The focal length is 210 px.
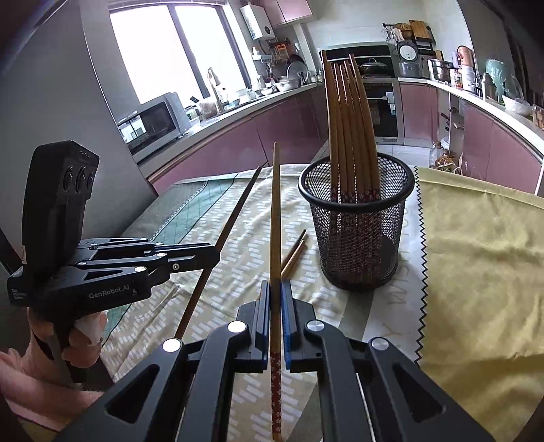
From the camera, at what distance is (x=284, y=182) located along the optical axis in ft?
1.177

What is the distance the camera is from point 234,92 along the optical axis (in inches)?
61.78

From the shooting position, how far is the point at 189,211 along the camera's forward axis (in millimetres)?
397

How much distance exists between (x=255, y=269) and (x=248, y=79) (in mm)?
2516

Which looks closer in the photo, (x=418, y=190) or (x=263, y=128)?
(x=418, y=190)

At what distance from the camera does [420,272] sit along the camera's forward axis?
0.164m

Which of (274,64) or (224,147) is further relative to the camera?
(274,64)

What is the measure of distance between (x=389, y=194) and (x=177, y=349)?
0.181 metres

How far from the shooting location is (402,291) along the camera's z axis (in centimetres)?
15.9

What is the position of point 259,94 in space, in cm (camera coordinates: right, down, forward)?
(-13.6, -143.2, 177.5)

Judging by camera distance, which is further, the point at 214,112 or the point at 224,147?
the point at 214,112

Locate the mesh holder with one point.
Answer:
(357, 234)

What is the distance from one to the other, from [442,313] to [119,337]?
37.7cm

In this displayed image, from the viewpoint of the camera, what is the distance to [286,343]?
0.246ft

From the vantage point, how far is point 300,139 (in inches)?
65.35

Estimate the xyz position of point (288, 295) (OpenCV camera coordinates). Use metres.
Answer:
(0.008, 0.031, 0.104)

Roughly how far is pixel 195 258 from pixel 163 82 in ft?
5.772

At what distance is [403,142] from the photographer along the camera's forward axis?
185.1cm
